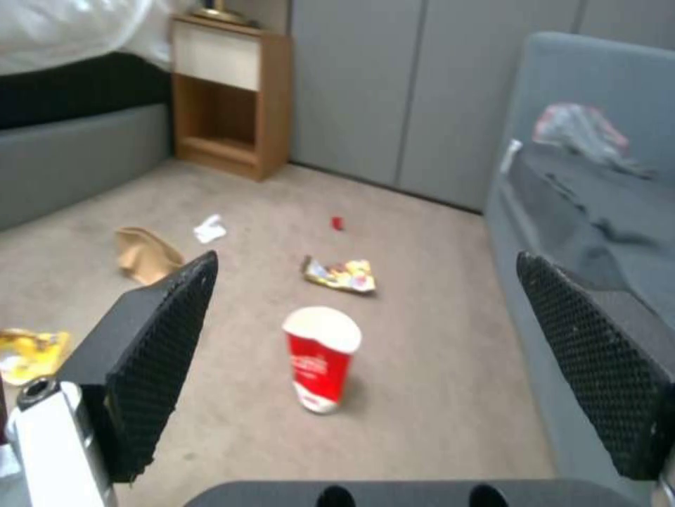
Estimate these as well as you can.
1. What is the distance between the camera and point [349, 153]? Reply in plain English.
Looking through the camera, point [349, 153] is about 1638 mm away.
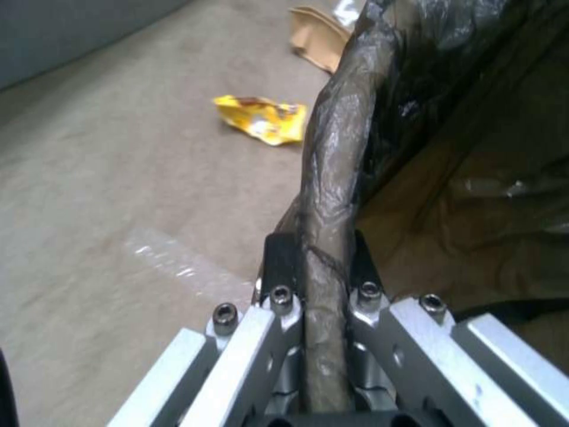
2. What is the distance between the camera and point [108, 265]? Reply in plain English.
Looking through the camera, point [108, 265] is about 418 mm away.
